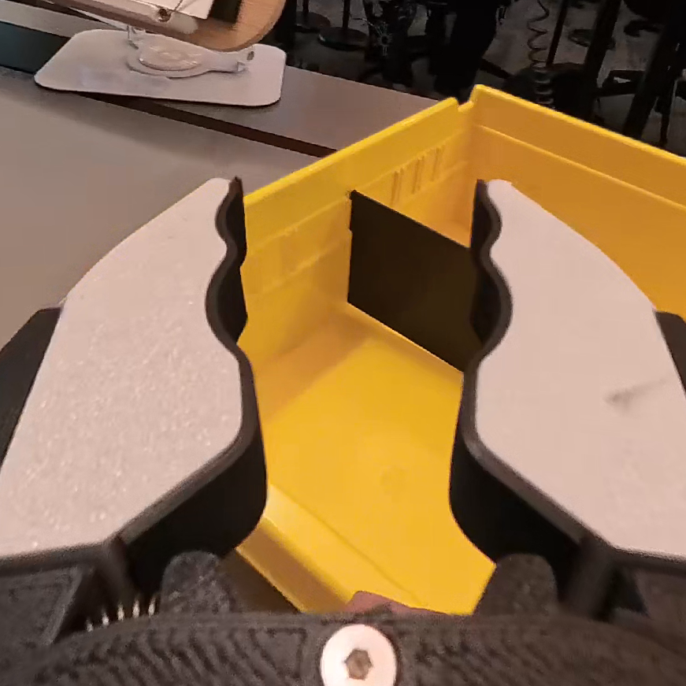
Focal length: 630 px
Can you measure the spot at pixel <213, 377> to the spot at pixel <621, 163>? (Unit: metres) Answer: Approximately 0.35 m.
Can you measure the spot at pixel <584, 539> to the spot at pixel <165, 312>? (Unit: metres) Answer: Approximately 0.06 m.
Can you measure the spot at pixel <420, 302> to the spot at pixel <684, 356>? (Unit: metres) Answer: Approximately 0.26 m.
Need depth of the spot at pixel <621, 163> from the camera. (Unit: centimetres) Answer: Close to 36 cm.
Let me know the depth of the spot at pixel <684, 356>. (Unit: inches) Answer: Roughly 3 in.
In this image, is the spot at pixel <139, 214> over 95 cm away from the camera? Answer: No
